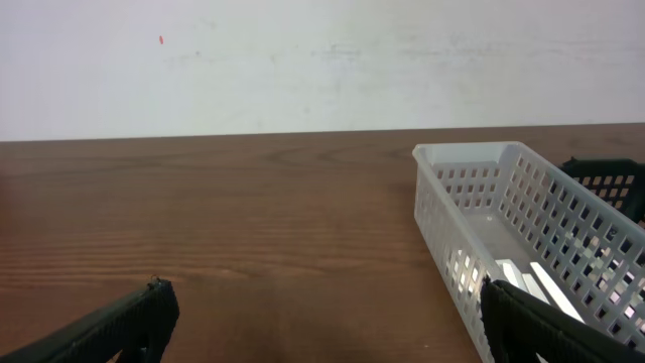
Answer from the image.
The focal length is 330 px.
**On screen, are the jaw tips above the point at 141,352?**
yes

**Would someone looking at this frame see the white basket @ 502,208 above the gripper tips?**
yes

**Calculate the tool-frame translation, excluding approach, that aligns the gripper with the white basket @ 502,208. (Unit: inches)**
8.4 inches right / 5.1 inches down

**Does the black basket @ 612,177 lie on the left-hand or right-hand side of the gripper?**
right

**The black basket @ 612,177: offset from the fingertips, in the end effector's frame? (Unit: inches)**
12.4 inches right / 3.1 inches down / 9.9 inches forward

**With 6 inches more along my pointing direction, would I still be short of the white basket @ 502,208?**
yes

